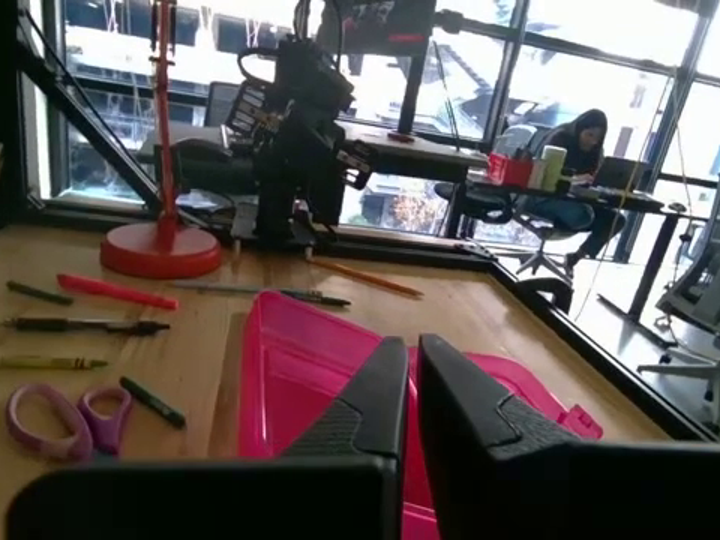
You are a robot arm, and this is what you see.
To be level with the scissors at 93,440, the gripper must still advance 17 centimeters.
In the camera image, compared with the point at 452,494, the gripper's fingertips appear higher.
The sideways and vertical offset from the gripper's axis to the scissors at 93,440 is 19 centimeters to the left and 16 centimeters down.
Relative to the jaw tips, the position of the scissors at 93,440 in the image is lower.
